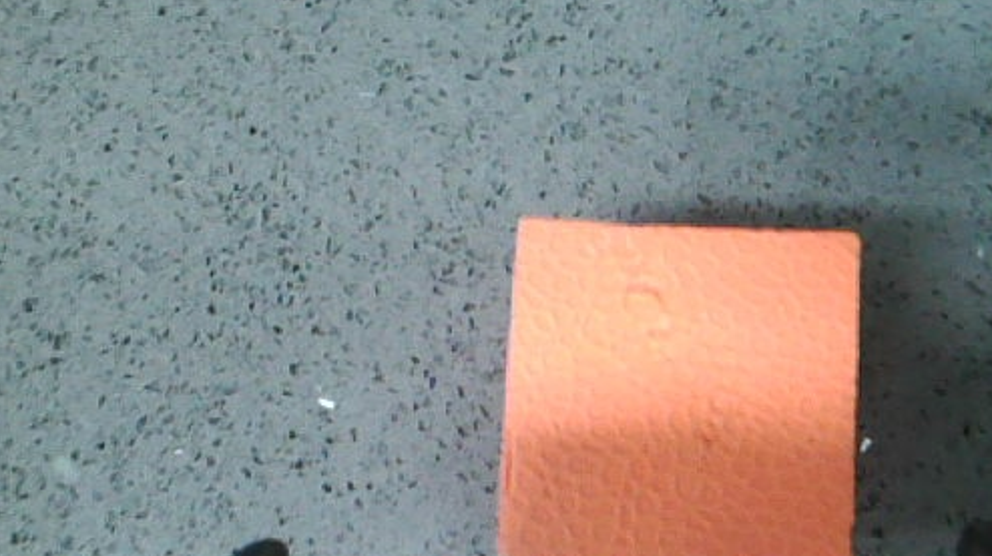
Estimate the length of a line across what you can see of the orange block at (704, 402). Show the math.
True size ~ 6.0 cm
Edges: (507, 395), (856, 409)
Size in the image = sqrt((856 - 507)**2 + (409 - 395)**2) = 349 px
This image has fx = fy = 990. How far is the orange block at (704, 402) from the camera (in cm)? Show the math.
Depth = focal length * true size / size in the image = 990 * 6.0 / 349 = 17.0 cm
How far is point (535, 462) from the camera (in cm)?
16.9
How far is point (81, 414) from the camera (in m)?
0.23
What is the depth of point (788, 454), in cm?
16.8
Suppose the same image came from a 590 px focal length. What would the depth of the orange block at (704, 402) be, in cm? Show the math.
Depth = focal length * true size / size in the image = 590 * 6.0 / 349 = 10.1 cm
